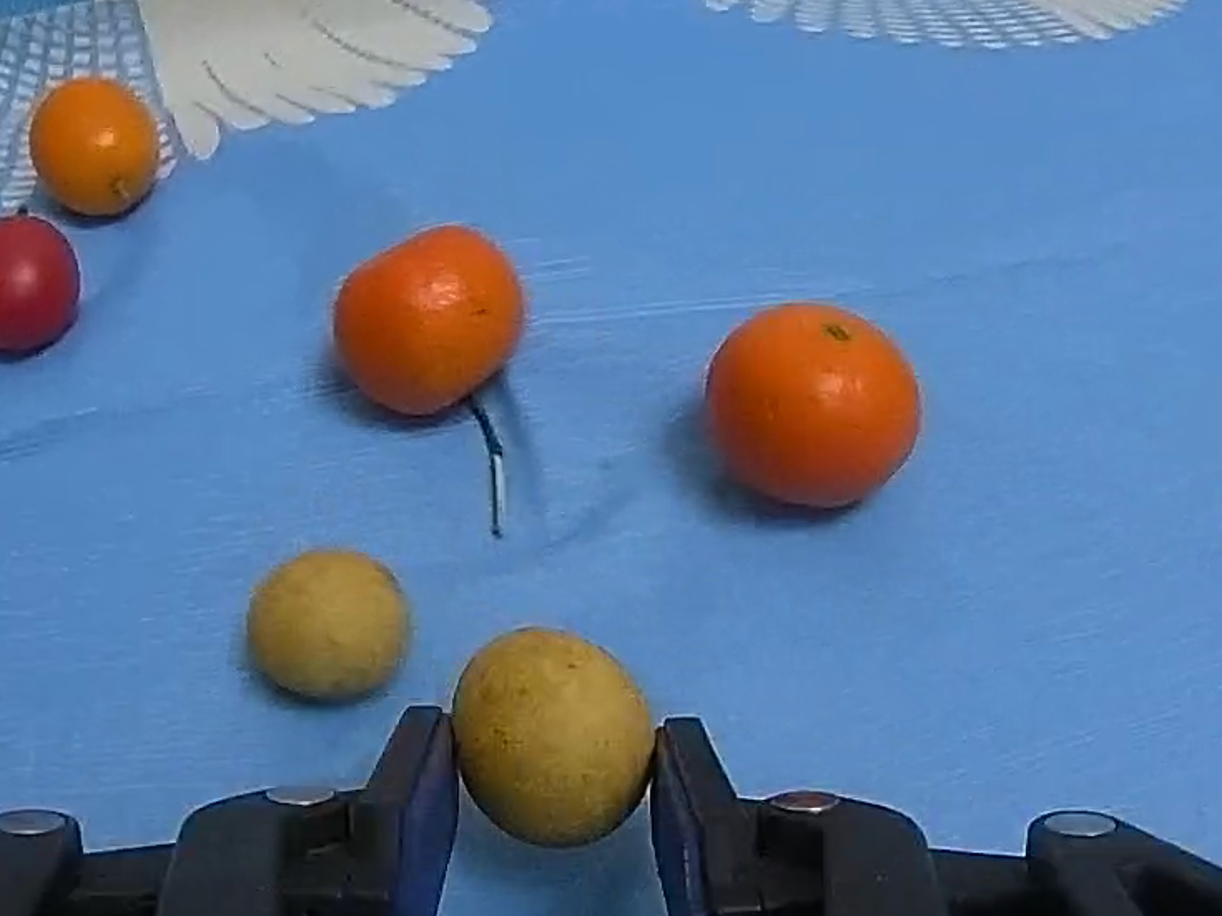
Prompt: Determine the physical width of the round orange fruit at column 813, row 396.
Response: 3.8cm.

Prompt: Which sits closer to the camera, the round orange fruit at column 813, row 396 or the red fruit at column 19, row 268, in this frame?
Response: The round orange fruit.

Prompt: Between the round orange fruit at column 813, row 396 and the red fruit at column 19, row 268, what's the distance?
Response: 17.4cm.

